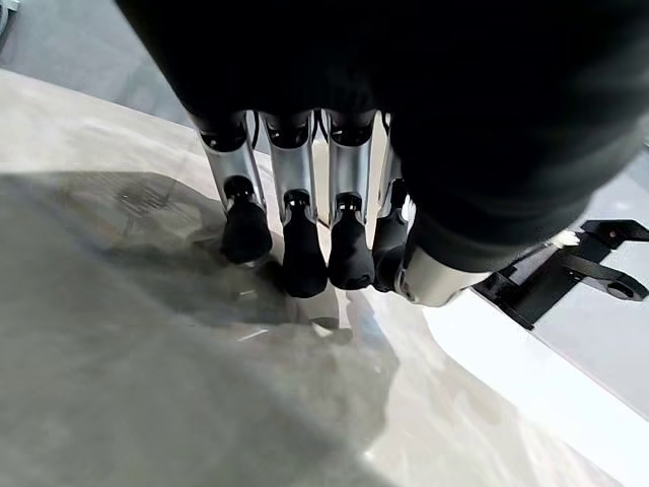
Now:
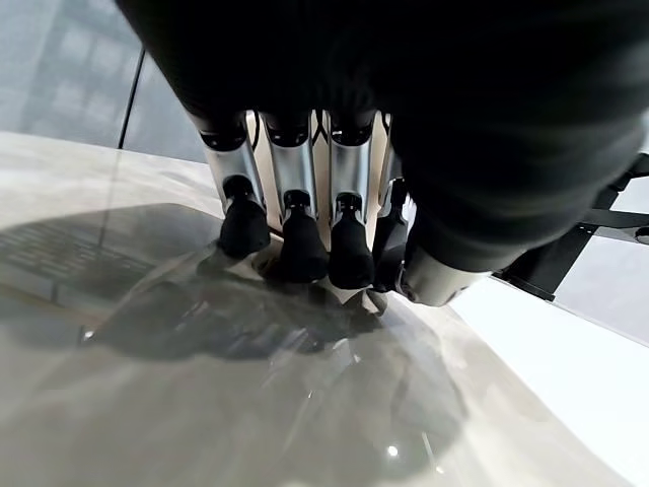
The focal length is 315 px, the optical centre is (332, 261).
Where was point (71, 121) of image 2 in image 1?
[161, 83]
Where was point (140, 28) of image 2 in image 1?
on the gripper
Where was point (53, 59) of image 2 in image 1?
hidden
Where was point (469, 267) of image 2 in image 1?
on the gripper
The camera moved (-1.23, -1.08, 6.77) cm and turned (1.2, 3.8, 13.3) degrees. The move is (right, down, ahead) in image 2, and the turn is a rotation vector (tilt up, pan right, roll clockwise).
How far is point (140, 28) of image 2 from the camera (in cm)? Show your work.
Match in image 1: it moves with the camera, so can't triangulate
Depth by eye ≈ 6.7 cm
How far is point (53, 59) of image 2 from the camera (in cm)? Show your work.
Match in image 1: hidden, so can't triangulate
Depth by eye ≈ 42.2 cm
